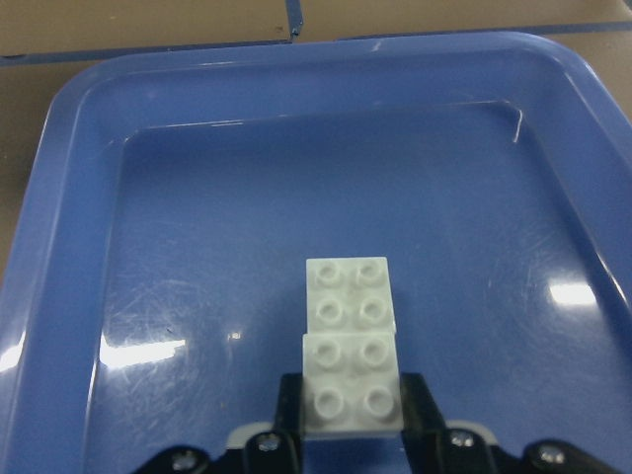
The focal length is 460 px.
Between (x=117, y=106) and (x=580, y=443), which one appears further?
(x=117, y=106)

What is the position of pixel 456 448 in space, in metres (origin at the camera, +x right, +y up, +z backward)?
(0.033, -0.050, -0.109)

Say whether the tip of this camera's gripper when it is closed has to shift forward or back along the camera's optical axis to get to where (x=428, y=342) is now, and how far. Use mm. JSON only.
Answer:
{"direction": "forward", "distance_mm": 25}

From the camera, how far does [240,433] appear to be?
16.0cm

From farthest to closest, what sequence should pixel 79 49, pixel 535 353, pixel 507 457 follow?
pixel 79 49
pixel 535 353
pixel 507 457

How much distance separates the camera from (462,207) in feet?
0.73

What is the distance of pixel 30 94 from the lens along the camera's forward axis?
0.862 ft

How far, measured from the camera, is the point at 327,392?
0.15m

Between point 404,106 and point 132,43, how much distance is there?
0.575 feet

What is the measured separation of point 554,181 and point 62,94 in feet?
0.80

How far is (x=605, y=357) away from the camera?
18.2 centimetres

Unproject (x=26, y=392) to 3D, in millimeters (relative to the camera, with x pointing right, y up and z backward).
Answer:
(-95, -51, -148)

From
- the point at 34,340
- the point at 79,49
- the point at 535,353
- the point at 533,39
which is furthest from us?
the point at 79,49

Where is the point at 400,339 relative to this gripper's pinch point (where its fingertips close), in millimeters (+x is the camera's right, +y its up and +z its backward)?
(22, 16, -26)

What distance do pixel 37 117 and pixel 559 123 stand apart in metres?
0.28

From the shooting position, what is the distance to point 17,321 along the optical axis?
0.513 feet

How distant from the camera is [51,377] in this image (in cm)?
16.1

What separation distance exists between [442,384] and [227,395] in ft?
0.27

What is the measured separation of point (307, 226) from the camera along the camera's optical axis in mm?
215

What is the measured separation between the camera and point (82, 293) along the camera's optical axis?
0.19 metres

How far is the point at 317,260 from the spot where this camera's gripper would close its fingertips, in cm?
5.4

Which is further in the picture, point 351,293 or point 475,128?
point 475,128

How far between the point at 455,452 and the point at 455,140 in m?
0.18

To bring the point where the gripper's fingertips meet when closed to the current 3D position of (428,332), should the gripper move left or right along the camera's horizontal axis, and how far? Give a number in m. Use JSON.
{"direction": "right", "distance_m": 0.033}

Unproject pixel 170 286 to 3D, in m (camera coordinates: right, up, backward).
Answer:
(-0.063, -0.021, -0.197)

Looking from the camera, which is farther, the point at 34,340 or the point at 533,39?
the point at 533,39

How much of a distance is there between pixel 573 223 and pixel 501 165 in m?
0.04
